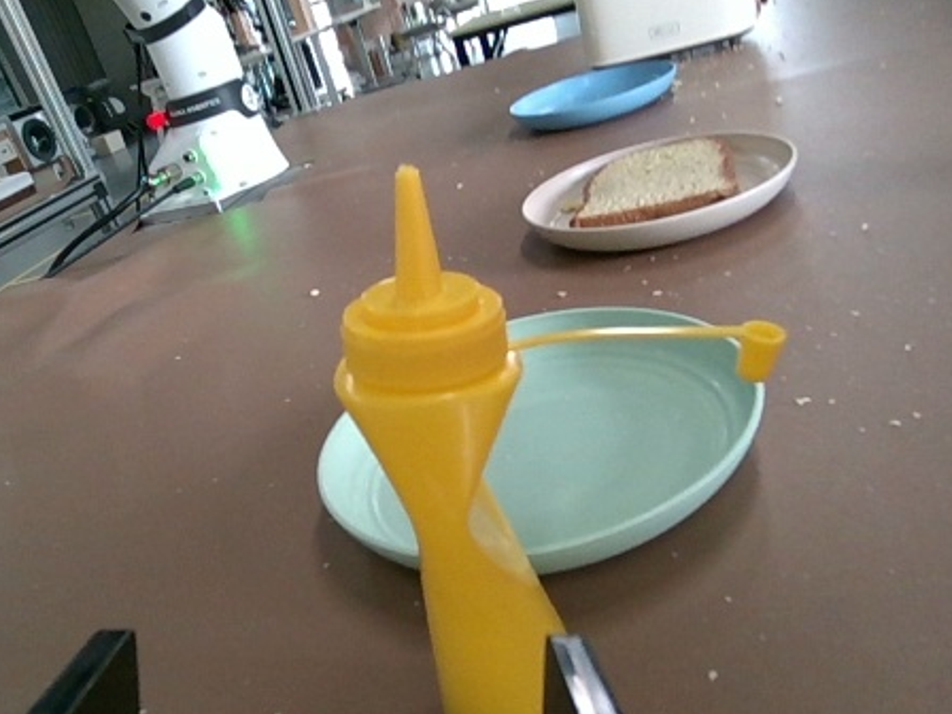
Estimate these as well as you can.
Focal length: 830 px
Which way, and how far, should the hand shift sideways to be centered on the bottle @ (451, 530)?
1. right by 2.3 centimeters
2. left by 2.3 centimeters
1

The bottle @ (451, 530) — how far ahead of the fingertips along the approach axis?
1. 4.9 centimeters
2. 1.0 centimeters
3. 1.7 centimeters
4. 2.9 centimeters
4

